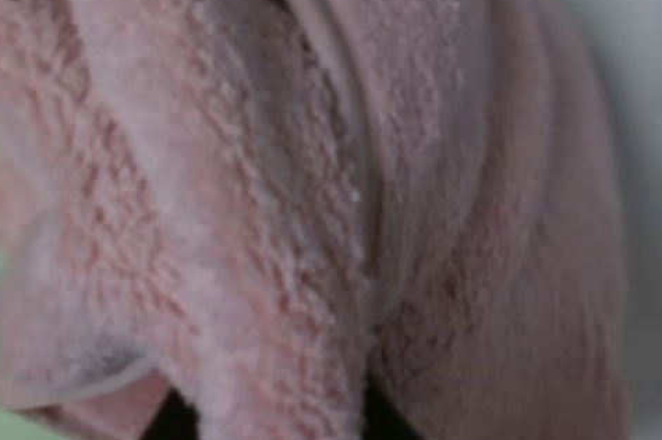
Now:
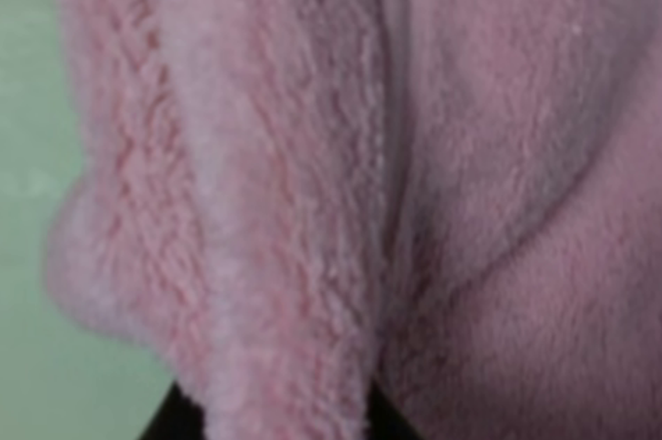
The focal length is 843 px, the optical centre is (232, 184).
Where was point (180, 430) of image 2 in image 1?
on the gripper
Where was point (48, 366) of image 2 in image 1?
out of view
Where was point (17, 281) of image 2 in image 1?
out of view
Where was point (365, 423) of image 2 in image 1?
on the gripper
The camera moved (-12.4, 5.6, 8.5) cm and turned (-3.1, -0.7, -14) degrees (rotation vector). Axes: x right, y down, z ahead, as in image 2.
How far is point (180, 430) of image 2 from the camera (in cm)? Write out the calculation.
Match in image 1: it moves with the camera, so can't triangulate
Depth by eye ≈ 9.3 cm
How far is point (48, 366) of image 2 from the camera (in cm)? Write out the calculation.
Match in image 1: out of view, so can't triangulate
Depth by eye ≈ 25.0 cm
